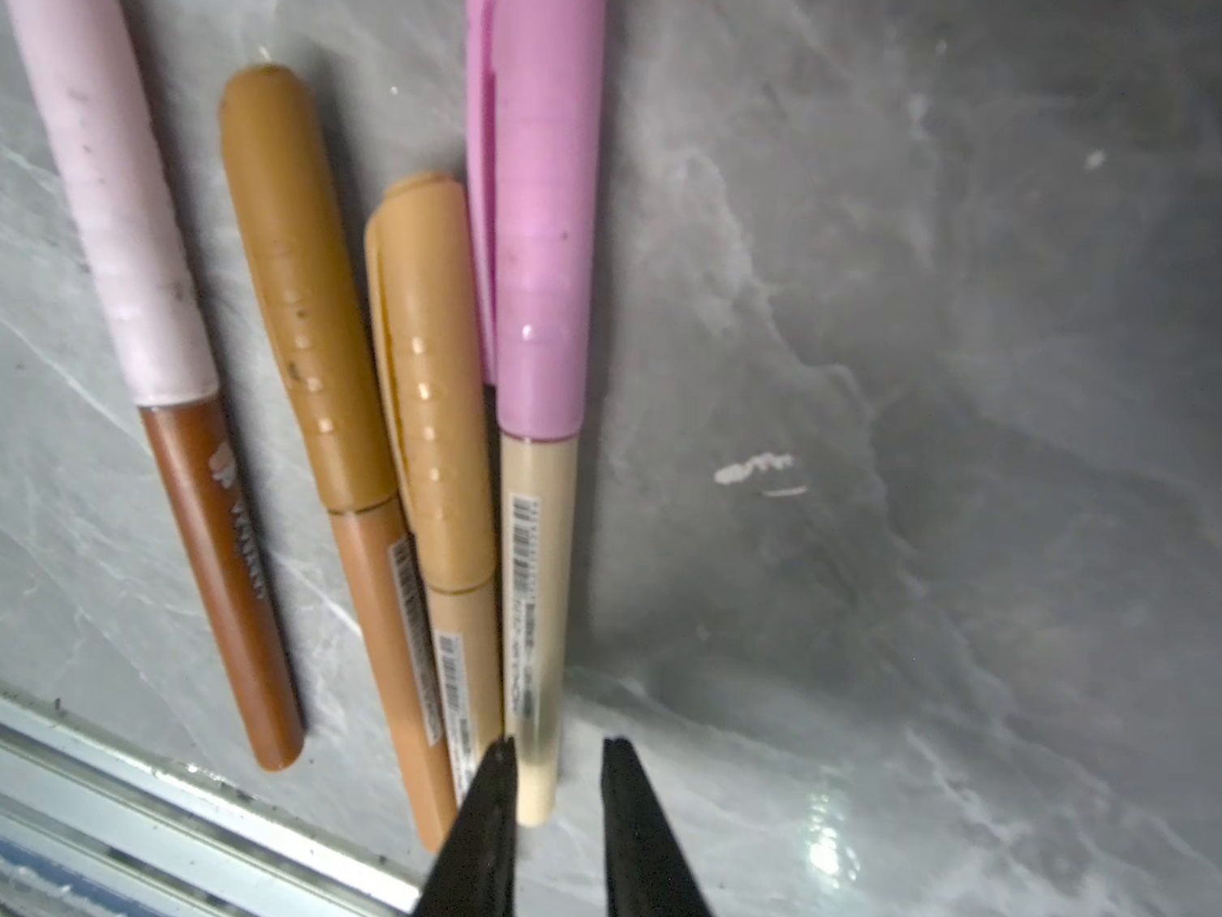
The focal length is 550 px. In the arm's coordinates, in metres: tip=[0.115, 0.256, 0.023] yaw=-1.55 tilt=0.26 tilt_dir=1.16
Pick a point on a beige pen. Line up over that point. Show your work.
Beige pen: at (419, 230)
Spot straight below the gripper: (567, 696)
Gap right in the picture: about -0.018 m
Gap up in the picture: about 0.081 m
Picture right, in the arm's axes = (cos(yaw), sin(yaw)) = (cos(-1.55), sin(-1.55)) = (0.021, -1.000)
Picture up, in the arm's axes = (-sin(yaw), cos(yaw)) = (1.000, 0.021)
Move = gap right * picture right + gap up * picture up = -0.018 * (0.021, -1.000) + 0.081 * (1.000, 0.021) = (0.081, 0.020) m
New position = tip + move = (0.115, 0.256) + (0.081, 0.020) = (0.196, 0.276) m
Length of the move = sqrt(0.081^2 + 0.020^2) = 0.083 m
Lined up to begin with (within 0.02 m)? 0.083 >= 0.02, so no
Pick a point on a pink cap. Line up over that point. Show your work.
Pink cap: at (538, 27)
Spot straight below the gripper: (567, 696)
Gap right in the picture: about -0.002 m
Gap up in the picture: about 0.102 m
Picture right, in the arm's axes = (cos(yaw), sin(yaw)) = (cos(-1.55), sin(-1.55)) = (0.021, -1.000)
Picture up, in the arm's axes = (-sin(yaw), cos(yaw)) = (1.000, 0.021)
Move = gap right * picture right + gap up * picture up = -0.002 * (0.021, -1.000) + 0.102 * (1.000, 0.021) = (0.102, 0.004) m
New position = tip + move = (0.115, 0.256) + (0.102, 0.004) = (0.217, 0.260) m
Length of the move = sqrt(0.102^2 + 0.004^2) = 0.102 m
Lined up to begin with (within 0.02 m)? 0.102 >= 0.02, so no
